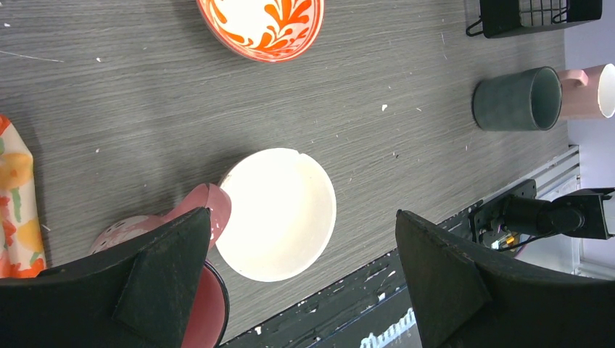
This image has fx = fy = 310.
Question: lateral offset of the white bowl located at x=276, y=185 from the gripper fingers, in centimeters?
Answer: left 2.9 centimeters

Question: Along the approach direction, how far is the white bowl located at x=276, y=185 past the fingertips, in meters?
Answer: 0.116 meters

